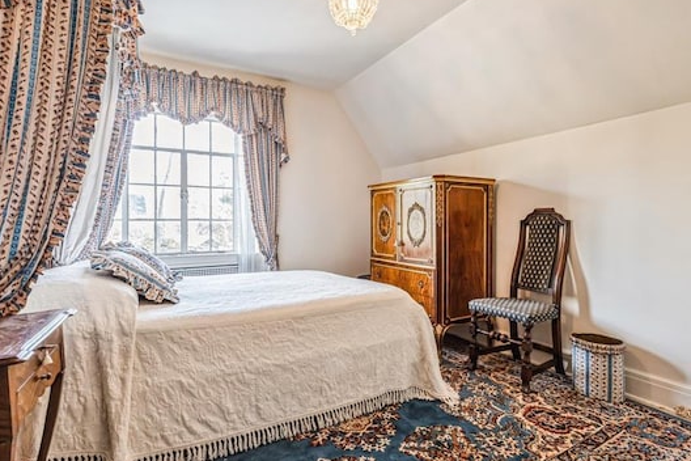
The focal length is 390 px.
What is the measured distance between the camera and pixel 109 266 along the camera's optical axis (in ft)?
6.94

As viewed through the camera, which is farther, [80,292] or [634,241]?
[634,241]

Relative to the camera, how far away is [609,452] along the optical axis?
1.82 m

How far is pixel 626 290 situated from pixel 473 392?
129cm

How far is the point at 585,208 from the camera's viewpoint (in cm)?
285

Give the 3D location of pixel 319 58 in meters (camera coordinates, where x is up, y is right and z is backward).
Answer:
(1.59, -0.23, -3.69)

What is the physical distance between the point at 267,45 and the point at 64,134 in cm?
246

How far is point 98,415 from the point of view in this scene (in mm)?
1686

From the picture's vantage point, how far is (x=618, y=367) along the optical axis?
239 centimetres

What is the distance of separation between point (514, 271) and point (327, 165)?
2417 millimetres

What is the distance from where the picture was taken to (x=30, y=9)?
4.24 ft

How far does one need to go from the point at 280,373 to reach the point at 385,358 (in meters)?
0.66

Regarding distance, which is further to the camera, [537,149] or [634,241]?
[537,149]

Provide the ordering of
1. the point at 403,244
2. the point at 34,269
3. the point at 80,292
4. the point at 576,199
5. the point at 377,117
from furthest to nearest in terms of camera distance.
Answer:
1. the point at 377,117
2. the point at 403,244
3. the point at 576,199
4. the point at 80,292
5. the point at 34,269

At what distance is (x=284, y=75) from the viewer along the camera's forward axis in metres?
4.12

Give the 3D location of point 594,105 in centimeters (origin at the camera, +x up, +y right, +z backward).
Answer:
(89, 178, -271)

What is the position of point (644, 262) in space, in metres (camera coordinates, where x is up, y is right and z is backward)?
(-0.22, 2.02, -2.50)

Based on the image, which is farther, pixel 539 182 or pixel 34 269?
pixel 539 182

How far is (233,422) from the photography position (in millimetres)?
1929

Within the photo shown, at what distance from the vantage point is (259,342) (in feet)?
6.62

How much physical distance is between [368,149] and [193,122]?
2.08 meters

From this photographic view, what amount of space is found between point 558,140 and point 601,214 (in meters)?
0.70

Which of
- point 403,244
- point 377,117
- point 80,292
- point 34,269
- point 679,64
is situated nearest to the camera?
point 34,269
